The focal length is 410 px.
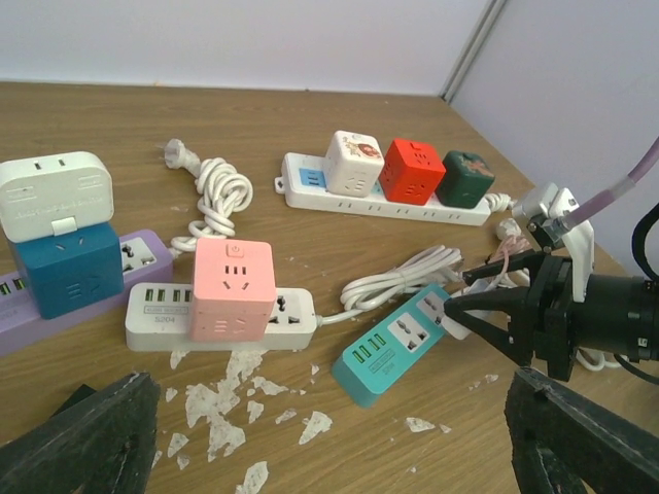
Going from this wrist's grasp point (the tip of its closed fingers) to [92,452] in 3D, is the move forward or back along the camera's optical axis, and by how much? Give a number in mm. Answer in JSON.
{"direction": "back", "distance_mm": 25}

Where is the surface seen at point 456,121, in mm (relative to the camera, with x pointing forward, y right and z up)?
(836, 268, 269)

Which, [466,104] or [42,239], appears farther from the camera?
[466,104]

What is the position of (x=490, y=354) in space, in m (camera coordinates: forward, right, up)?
(0.445, 0.180, -0.114)

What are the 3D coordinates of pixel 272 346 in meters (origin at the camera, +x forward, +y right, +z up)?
(0.364, -0.050, -0.086)

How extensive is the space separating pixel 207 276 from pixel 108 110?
14.51 inches

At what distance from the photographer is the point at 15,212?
24.3 centimetres

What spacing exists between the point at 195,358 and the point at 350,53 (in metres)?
0.629

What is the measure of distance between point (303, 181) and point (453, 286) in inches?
8.89

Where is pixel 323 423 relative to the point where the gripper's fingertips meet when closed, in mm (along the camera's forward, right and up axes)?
(244, -4, -111)

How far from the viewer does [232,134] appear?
57.1cm

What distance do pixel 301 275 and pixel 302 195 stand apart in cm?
10.6

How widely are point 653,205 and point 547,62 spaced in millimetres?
323

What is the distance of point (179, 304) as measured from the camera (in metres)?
0.338

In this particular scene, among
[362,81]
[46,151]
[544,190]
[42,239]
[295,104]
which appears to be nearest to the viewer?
[42,239]

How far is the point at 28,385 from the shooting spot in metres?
0.292

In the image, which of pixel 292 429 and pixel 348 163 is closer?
pixel 292 429

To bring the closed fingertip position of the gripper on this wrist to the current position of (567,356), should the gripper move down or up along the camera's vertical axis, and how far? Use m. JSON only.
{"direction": "down", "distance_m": 0.041}

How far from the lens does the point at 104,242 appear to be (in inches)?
11.20

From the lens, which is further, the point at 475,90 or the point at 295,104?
the point at 475,90

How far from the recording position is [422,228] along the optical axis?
1.831 ft

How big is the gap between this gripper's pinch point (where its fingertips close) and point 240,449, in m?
0.251

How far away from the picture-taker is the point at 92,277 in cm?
29.3

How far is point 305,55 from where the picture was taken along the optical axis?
703mm

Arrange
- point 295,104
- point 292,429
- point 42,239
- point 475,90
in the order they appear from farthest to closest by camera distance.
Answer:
point 475,90
point 295,104
point 292,429
point 42,239

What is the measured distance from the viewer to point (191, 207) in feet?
1.493

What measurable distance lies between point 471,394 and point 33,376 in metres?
0.381
